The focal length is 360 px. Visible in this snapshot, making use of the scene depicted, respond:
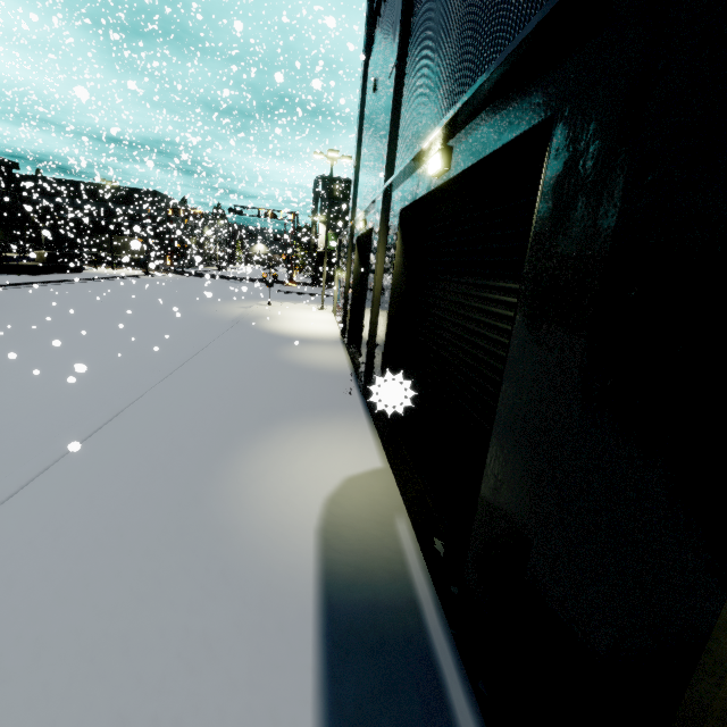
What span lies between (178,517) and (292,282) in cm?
4549

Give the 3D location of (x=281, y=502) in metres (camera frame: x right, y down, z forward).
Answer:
(-1.11, 1.88, 4.91)

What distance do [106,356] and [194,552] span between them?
9.94 metres

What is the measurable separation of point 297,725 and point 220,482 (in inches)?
126

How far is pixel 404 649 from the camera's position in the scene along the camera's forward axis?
316cm

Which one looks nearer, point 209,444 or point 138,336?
point 209,444

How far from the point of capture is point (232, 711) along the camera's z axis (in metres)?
2.60

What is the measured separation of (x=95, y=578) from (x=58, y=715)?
120 cm

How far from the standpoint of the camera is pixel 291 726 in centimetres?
257

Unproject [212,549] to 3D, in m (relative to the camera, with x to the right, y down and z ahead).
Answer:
(-1.66, 2.05, 4.02)

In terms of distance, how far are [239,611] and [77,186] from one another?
66.4 meters

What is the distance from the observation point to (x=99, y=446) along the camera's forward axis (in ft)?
19.1

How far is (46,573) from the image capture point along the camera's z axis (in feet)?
11.6

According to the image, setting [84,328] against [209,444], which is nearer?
[209,444]

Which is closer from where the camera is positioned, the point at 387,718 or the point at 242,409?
the point at 387,718

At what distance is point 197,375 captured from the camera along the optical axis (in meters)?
9.65

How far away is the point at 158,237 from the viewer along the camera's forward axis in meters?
53.5

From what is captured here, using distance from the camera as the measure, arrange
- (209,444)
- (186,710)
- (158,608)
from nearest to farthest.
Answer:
(186,710) < (158,608) < (209,444)

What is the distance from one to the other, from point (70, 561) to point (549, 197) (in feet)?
17.9

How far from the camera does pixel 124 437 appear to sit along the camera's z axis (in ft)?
20.2

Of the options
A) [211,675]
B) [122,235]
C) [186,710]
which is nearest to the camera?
[186,710]

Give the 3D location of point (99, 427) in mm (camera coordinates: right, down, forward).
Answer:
(-4629, 1125, 6371)

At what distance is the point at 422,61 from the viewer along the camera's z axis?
20.7 feet
